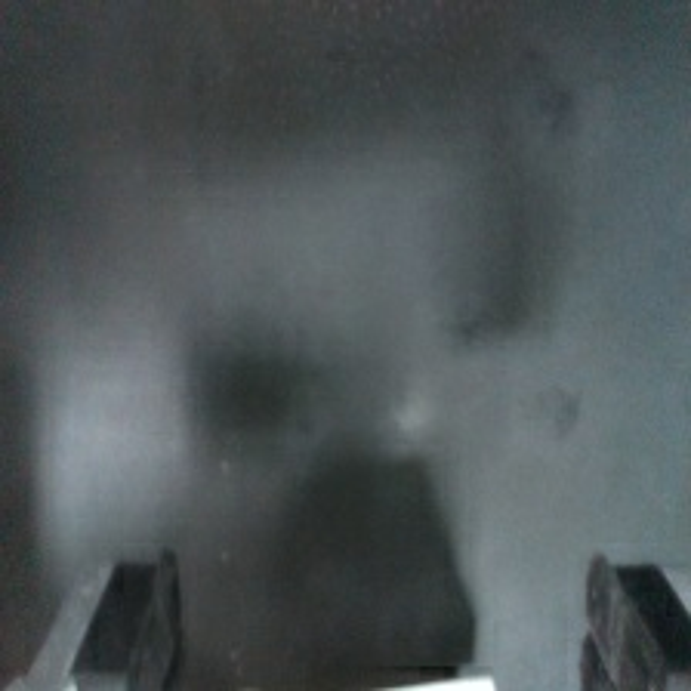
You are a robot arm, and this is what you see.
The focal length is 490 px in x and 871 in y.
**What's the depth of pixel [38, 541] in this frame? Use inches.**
The camera is separated from pixel [38, 541] by 3.9 in.

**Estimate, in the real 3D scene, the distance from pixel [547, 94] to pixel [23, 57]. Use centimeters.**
Measured point to point, pixel [547, 94] and pixel [23, 57] are 9.2 cm apart.

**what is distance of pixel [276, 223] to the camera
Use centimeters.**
The z-distance from the camera to pixel [276, 223] is 9.2 cm.

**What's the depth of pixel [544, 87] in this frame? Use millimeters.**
Along the camera's viewing axis, pixel [544, 87] is 93 mm out.

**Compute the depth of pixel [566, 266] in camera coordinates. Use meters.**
The z-distance from the camera to pixel [566, 266] is 0.102 m.

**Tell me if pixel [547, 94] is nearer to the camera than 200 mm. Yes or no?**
yes

